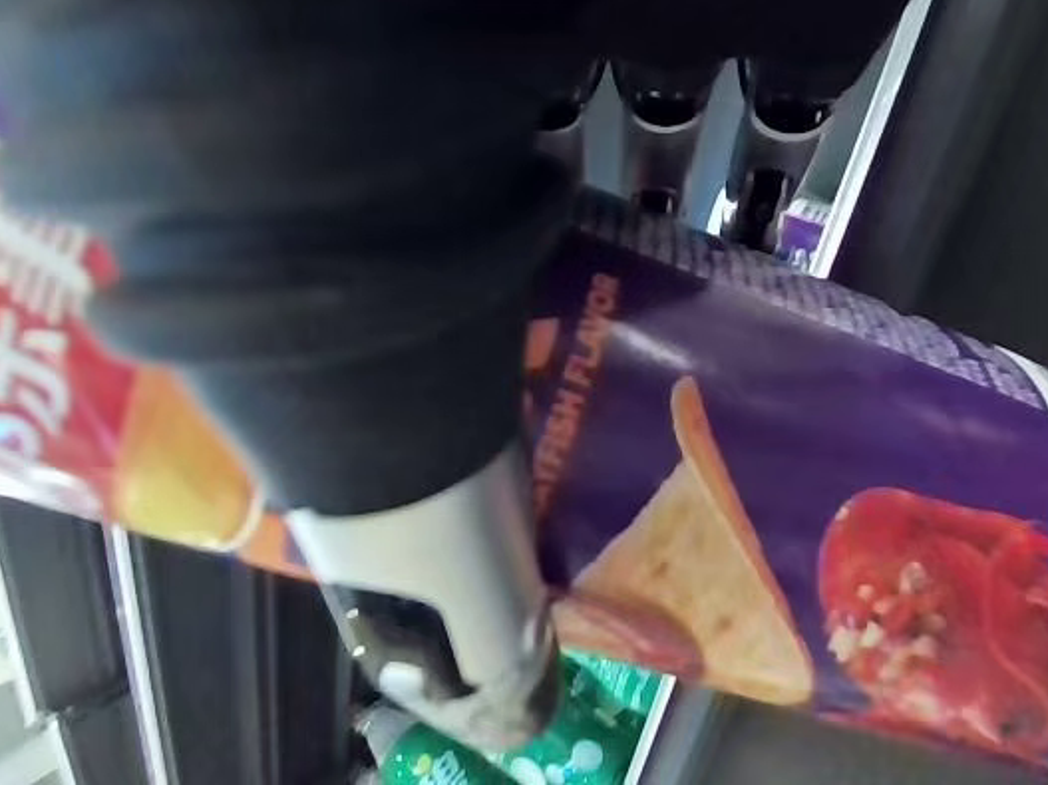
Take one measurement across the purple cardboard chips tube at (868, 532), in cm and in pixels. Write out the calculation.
Real size ≈ 6.7 cm
Edges: (815, 711), (931, 324)
Size in the image = √((931 − 815)² + (711 − 324)²) = 404 px
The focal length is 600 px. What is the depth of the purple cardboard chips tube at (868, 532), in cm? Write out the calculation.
Distance = focal length × real size ÷ size in the image = 600 × 6.7 ÷ 404 = 10.0 cm
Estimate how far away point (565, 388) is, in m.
0.090
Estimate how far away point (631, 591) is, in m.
0.096
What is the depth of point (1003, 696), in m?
0.098
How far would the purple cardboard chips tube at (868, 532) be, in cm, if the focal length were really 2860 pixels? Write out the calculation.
Distance = focal length × real size ÷ size in the image = 2860 × 6.7 ÷ 404 = 47.4 cm
